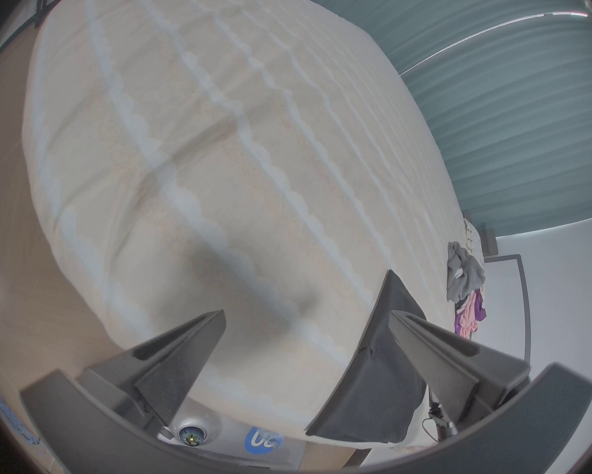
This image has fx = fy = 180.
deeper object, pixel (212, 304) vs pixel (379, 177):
pixel (379, 177)
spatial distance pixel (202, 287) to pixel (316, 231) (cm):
11.3
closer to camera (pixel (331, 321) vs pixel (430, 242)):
pixel (331, 321)
